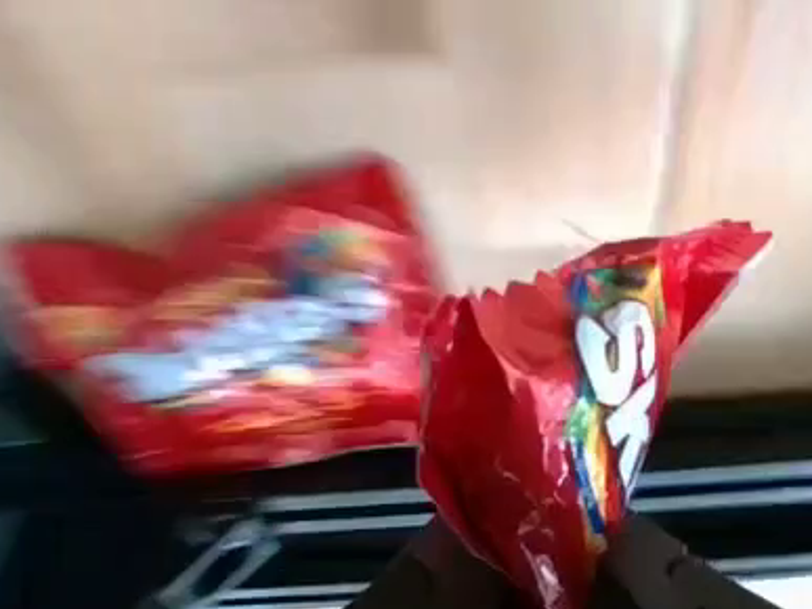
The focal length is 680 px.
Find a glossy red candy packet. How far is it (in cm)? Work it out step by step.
Location: (227, 345)
Opposite edges: (56, 379), (438, 288)
Apparent span = √((438 - 56)² + (379 - 288)²) = 393 px
Real span ≈ 8.1 cm
Depth = focal length · real span / apparent span = 680 · 8.1 / 393 = 14.0 cm
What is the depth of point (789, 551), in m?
0.168
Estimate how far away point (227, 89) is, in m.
0.101
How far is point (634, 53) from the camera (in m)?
0.100
